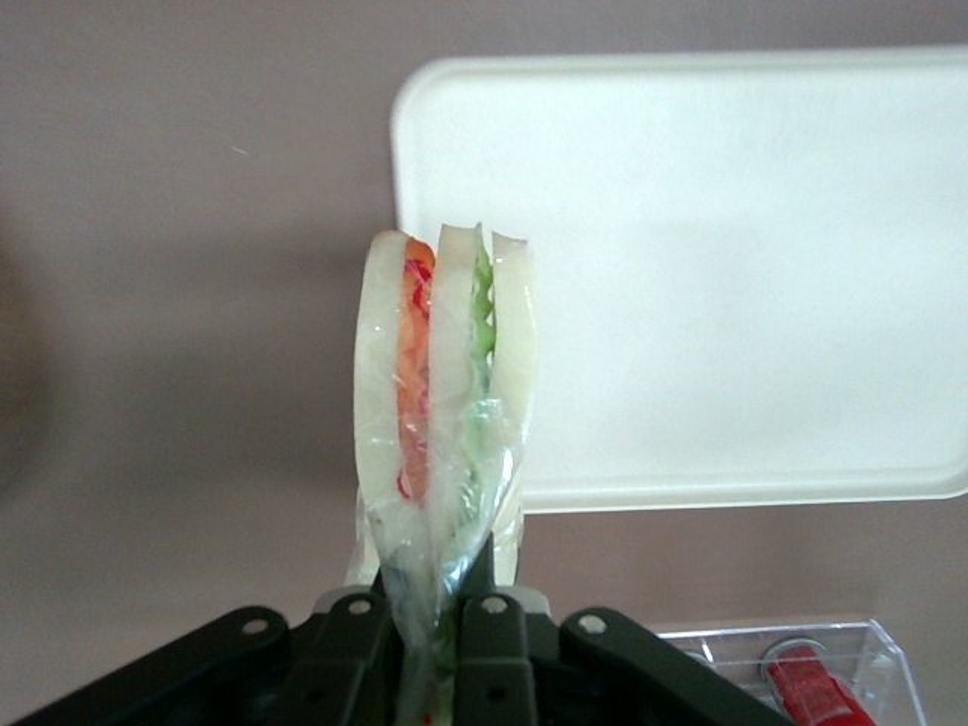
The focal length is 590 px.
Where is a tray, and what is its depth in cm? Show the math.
Pixel: (710, 273)
Edge pixels: (678, 55), (689, 508)
Size in the image = √((689 − 678)² + (508 − 55)²) = 453 px
Actual size ≈ 27.9 cm
Depth = focal length × actual size / size in the image = 590 × 27.9 / 453 = 36.3 cm
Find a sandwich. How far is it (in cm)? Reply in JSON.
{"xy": [439, 394], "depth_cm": 13.7}
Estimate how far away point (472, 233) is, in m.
0.159
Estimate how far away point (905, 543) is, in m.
0.419
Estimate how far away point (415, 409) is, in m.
0.136
